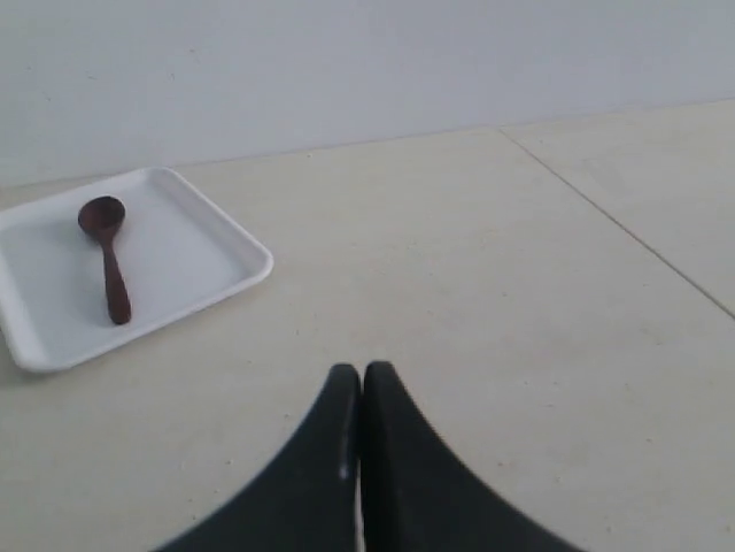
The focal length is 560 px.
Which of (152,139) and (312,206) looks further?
(152,139)

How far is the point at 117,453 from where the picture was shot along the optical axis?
334mm

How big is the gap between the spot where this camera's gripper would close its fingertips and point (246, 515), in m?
0.056

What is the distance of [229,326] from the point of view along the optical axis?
0.426m

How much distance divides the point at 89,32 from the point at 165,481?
1.478 feet

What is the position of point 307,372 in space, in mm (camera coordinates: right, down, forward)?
(-39, 81, 385)

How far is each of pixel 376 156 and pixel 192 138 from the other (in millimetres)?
212

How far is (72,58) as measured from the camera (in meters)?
0.571

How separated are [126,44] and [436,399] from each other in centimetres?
46.9

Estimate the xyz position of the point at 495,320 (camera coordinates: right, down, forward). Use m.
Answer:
(0.098, 0.051, 0.424)

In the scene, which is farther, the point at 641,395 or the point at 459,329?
the point at 459,329

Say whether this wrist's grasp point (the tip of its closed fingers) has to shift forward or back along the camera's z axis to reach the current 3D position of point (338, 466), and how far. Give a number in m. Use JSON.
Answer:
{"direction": "back", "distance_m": 0.042}

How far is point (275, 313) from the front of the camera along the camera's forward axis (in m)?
0.436

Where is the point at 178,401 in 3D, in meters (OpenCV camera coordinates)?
(-0.119, 0.096, 0.365)

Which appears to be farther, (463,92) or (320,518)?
(463,92)

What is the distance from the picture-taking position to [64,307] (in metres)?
0.445

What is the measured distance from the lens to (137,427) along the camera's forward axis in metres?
0.349

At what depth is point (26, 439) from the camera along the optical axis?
34.4 centimetres

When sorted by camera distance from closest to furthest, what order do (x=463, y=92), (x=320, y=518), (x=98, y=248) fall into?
(x=320, y=518) < (x=98, y=248) < (x=463, y=92)

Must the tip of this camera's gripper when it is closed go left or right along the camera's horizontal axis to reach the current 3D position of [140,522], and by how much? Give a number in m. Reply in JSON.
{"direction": "left", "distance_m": 0.116}

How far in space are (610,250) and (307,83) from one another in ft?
1.212

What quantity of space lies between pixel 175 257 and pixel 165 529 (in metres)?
0.259

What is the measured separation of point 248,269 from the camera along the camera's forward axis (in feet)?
1.582

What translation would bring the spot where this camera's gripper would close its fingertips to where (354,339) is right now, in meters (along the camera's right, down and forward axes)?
(-0.007, 0.032, 0.289)

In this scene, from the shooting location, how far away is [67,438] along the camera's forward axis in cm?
34.4

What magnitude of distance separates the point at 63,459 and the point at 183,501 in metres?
0.082

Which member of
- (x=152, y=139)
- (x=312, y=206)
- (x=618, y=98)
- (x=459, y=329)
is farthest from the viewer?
(x=618, y=98)
